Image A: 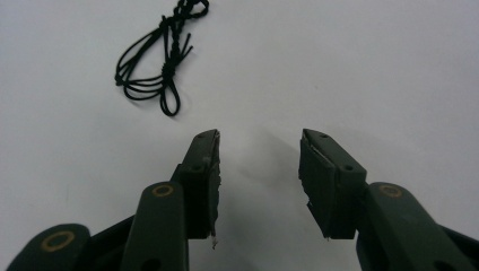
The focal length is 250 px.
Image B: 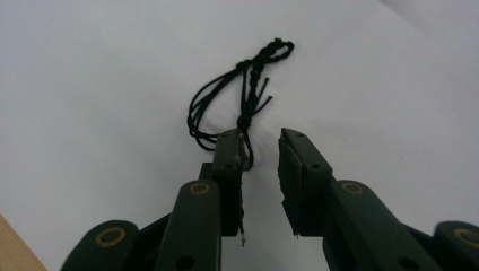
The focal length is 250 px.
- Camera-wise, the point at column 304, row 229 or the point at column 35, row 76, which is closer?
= point at column 304, row 229
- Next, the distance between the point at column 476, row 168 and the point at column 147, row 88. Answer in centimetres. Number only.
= 17.1
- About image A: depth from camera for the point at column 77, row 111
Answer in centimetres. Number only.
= 13.9
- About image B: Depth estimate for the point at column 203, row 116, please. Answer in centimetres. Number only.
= 13.3
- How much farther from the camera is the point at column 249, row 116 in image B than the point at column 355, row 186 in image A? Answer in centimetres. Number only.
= 5.9
